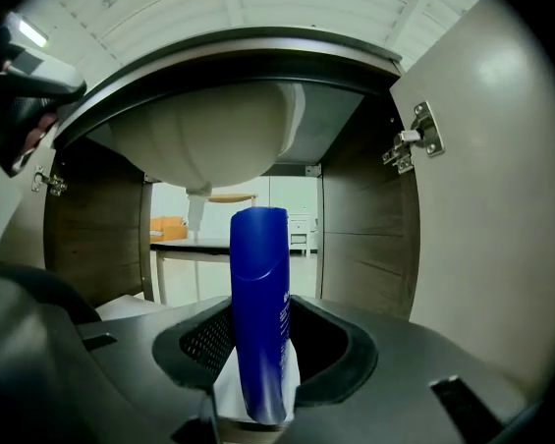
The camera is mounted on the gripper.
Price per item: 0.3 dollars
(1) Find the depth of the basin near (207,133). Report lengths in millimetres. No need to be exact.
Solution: 210 mm
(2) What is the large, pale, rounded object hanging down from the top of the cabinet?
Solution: It is the underside of a sink basin.
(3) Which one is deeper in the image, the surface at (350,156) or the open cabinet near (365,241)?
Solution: the surface at (350,156)
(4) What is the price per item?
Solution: 0.3 dollars
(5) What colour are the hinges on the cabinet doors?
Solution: Silver
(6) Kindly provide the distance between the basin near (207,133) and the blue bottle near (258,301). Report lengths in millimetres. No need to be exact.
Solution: 257 mm
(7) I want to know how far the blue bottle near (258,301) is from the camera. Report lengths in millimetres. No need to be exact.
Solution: 73 mm
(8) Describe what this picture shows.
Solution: A gripper holds a blue bottle in front of an open cabinet under a sink, with a bright room visible through the back.
